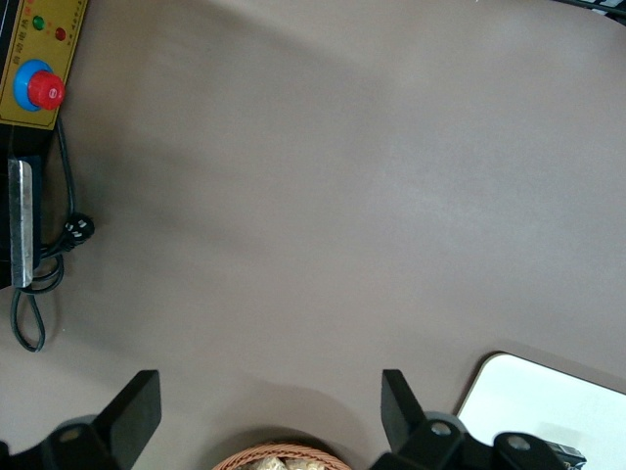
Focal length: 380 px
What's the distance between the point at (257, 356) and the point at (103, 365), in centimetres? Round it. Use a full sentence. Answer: A string stretched from the point at (257, 356) to the point at (103, 365) would measure 24 centimetres.
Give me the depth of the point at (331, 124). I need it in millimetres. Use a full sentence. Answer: The depth of the point at (331, 124) is 497 millimetres.
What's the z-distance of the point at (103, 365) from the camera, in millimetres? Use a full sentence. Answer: The point at (103, 365) sits 568 millimetres from the camera.
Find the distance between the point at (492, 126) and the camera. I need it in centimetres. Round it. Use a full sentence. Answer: Seen from the camera, the point at (492, 126) lies at a depth of 49 centimetres.
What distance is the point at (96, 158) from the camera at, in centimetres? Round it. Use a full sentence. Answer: The point at (96, 158) lies at roughly 51 centimetres from the camera.
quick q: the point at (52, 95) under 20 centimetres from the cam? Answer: No.
